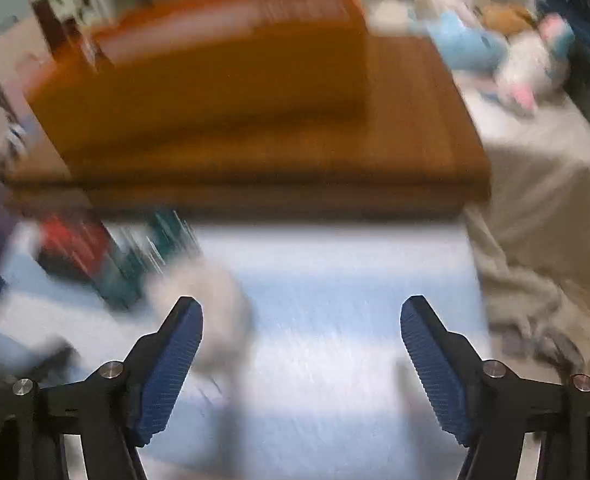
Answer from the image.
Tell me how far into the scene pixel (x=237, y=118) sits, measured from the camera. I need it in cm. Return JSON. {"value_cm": 20.9}
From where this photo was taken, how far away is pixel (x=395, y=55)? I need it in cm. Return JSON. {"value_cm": 25.2}
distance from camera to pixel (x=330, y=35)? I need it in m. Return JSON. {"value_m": 0.163}
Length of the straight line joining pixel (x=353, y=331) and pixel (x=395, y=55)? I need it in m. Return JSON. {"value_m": 0.232}
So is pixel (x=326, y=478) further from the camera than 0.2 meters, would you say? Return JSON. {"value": false}
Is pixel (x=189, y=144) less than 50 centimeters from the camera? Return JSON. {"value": true}
